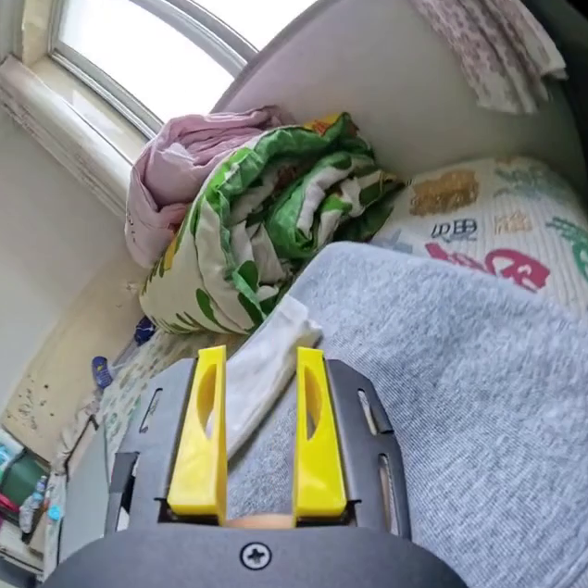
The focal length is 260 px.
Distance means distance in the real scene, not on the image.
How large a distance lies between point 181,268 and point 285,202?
0.285 metres

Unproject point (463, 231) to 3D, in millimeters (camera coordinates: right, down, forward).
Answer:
(329, -135, 461)

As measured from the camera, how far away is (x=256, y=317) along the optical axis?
0.493 m

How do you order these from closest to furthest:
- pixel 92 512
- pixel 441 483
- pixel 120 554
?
pixel 120 554 < pixel 441 483 < pixel 92 512

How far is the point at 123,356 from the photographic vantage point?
75.14 inches

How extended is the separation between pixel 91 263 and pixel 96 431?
5.313ft

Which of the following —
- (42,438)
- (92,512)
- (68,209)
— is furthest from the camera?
(68,209)

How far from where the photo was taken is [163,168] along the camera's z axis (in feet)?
1.884

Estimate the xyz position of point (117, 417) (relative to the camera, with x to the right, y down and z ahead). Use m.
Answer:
(-0.941, 0.614, 1.065)

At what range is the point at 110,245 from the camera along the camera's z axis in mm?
2157

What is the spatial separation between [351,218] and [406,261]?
0.509 meters

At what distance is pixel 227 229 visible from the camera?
49.3 centimetres

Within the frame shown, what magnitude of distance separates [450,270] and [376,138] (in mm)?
784

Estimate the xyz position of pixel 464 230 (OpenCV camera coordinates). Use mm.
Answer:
(333, -140, 463)

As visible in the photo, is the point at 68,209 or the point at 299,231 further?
the point at 68,209

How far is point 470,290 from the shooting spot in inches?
6.79

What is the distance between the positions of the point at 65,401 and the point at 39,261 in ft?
4.475

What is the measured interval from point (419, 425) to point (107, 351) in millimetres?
2544

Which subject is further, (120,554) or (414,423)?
(414,423)

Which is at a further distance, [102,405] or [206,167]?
[102,405]

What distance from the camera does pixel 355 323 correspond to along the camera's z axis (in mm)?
210

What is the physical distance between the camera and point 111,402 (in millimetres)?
1340

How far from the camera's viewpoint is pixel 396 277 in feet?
0.727
